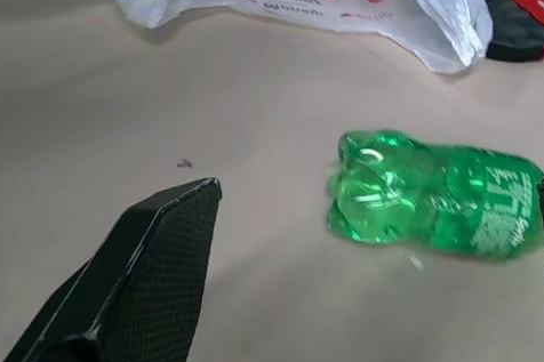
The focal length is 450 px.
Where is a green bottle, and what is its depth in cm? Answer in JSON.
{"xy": [445, 199], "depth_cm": 22.8}
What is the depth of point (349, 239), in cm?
24.1
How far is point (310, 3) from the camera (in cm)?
42.4
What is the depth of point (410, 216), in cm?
22.7
